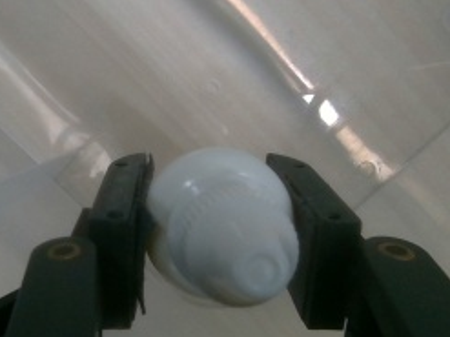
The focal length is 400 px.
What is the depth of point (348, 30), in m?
0.14
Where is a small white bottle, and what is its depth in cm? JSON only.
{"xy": [225, 241], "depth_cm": 7.1}
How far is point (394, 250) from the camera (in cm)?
7.1
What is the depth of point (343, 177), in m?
0.15
